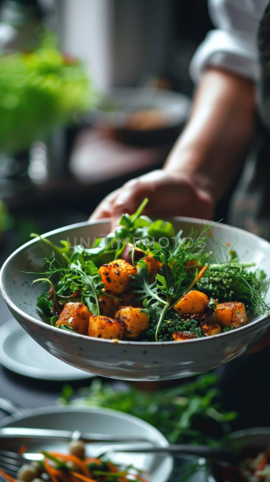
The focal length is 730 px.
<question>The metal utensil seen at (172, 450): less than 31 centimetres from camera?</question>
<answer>No</answer>
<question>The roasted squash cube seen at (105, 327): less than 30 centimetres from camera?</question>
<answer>No</answer>
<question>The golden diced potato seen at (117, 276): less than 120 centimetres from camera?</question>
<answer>Yes</answer>
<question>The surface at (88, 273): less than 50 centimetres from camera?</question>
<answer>No</answer>
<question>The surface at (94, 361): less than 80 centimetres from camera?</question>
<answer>Yes</answer>
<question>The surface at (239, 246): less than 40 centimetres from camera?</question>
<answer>No</answer>
